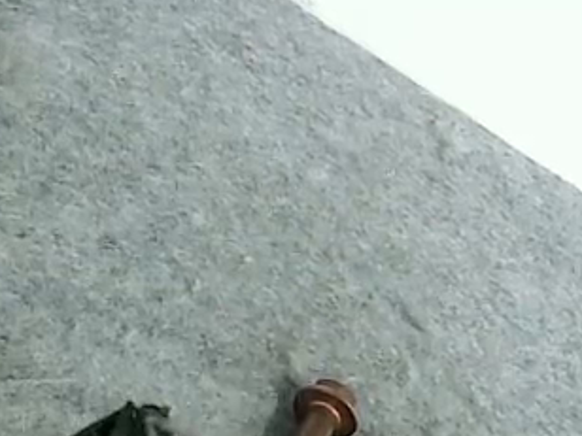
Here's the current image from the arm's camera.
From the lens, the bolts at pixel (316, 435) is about 0.246 m away.
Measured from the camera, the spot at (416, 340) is 0.322 m away.
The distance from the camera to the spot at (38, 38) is 0.310 m.
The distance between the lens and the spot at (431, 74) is 0.464 m.
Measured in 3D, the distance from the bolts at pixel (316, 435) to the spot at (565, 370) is 0.162 m.
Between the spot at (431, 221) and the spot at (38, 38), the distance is 0.182 m.
